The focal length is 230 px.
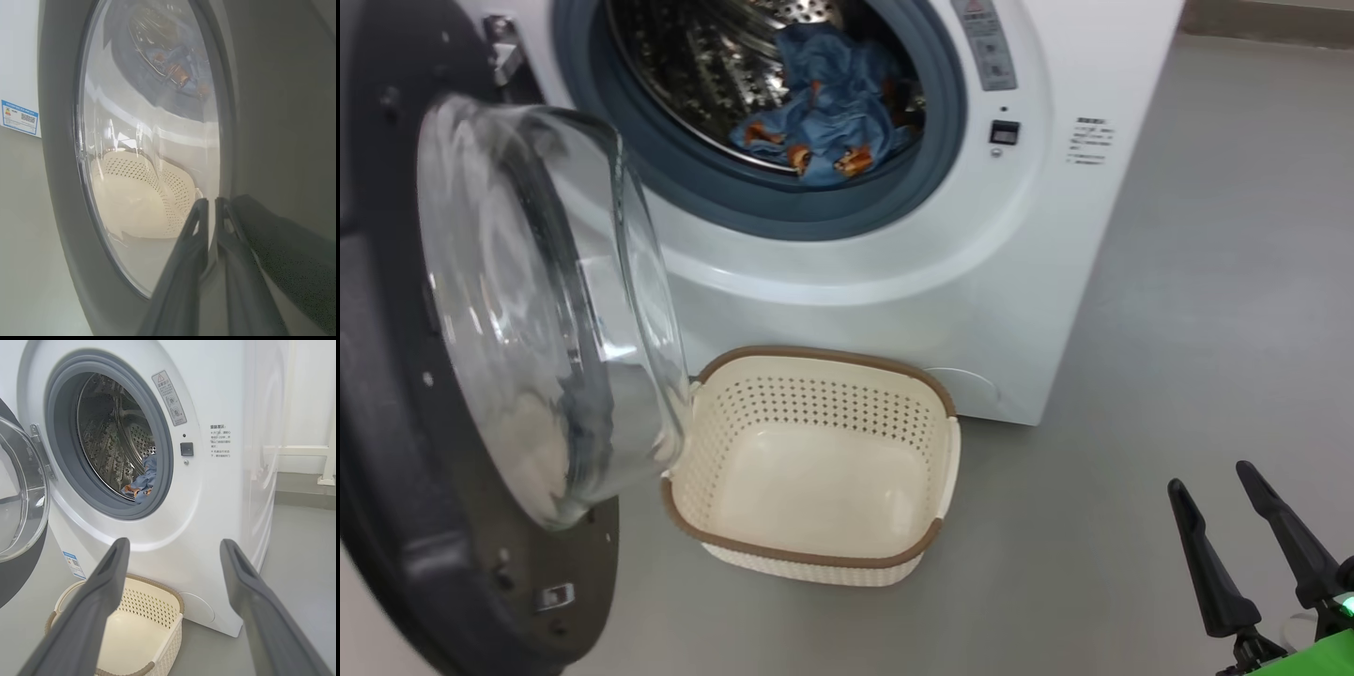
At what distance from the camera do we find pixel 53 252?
1.978ft

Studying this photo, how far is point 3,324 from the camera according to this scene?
0.502 m

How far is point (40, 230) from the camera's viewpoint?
613 mm

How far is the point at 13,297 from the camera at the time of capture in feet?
1.743

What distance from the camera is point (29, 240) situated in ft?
1.952

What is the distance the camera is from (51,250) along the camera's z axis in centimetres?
60.3
